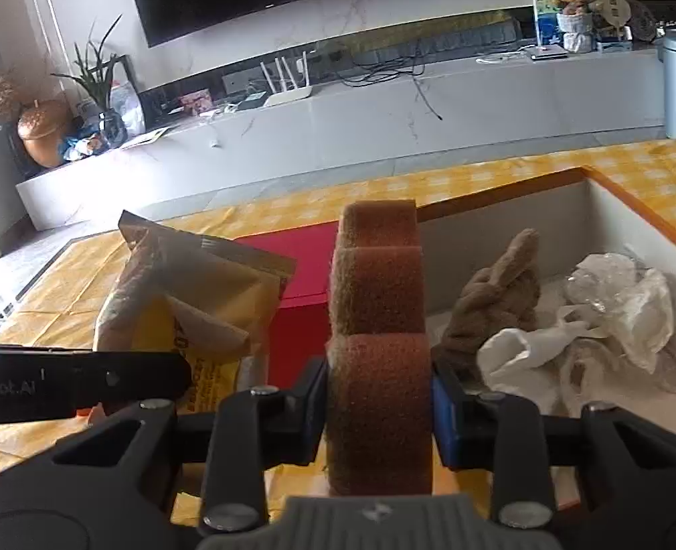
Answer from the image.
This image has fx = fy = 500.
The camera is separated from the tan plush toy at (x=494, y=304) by 314mm.
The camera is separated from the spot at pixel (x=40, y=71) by 2083mm.
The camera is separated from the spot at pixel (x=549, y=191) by 405mm.
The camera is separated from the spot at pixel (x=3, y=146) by 2199mm.
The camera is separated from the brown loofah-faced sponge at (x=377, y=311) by 134mm.
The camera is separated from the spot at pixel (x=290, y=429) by 92mm.
